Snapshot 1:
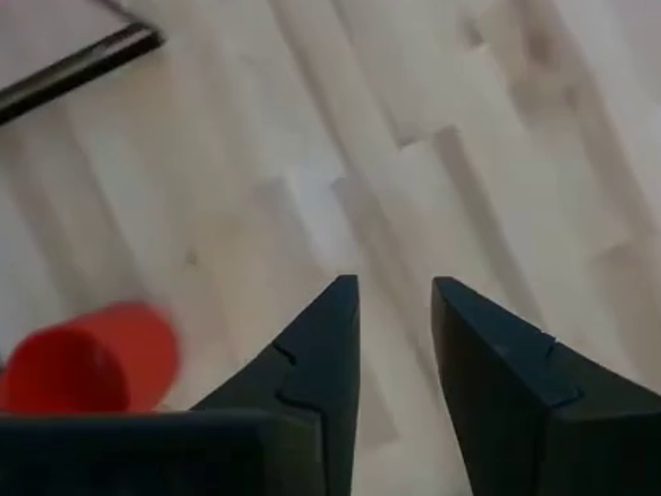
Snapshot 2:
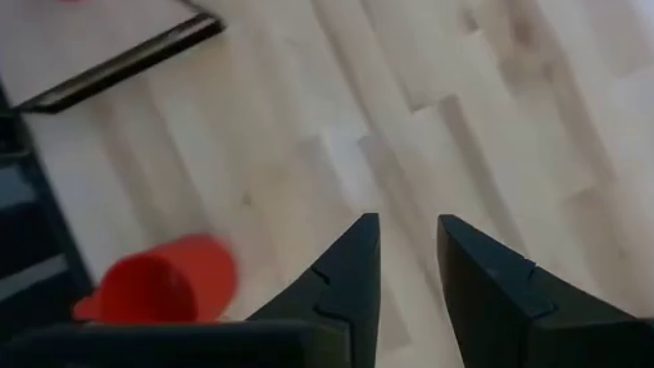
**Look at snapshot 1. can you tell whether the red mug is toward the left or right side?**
Left

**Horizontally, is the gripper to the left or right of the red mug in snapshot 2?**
Right

